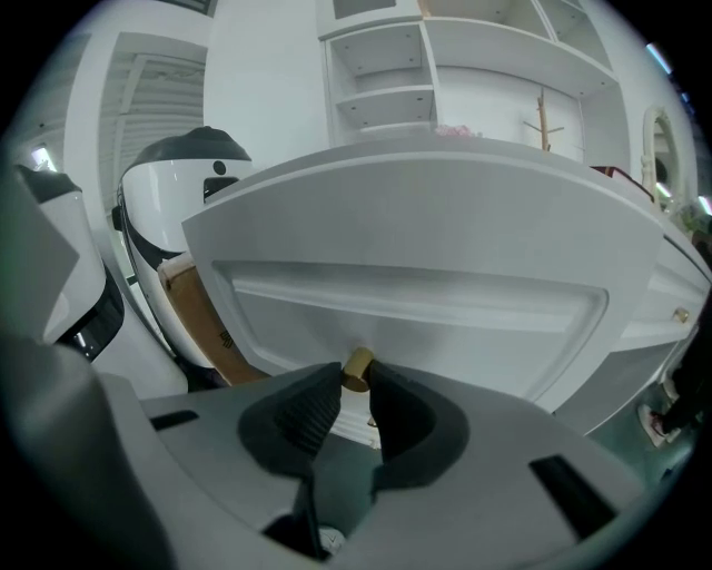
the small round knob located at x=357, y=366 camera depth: 10.4cm
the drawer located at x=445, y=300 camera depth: 8.8cm
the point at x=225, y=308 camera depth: 15.1cm
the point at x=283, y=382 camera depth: 7.0cm
